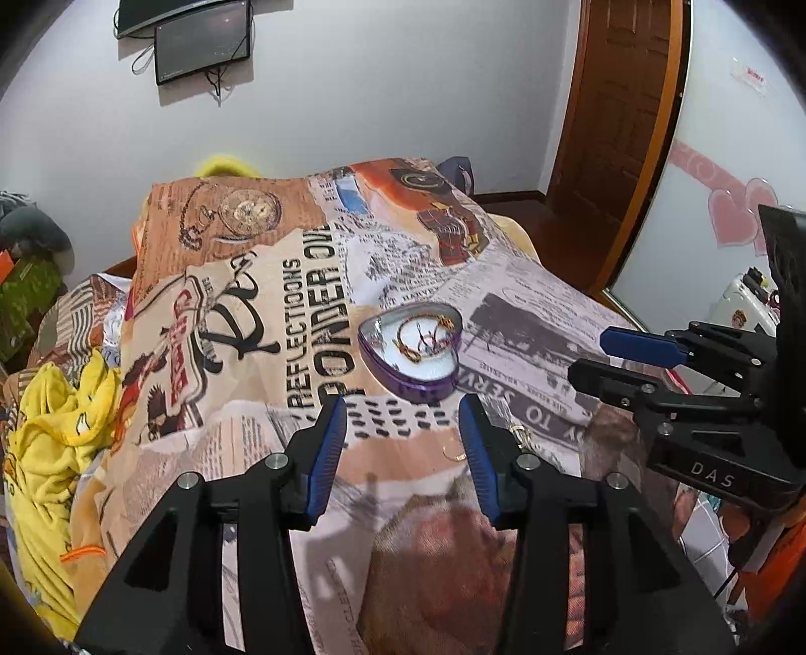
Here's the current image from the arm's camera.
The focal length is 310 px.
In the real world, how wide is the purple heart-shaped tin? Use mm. 91
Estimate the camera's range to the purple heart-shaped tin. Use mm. 254
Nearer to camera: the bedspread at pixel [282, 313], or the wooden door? bedspread
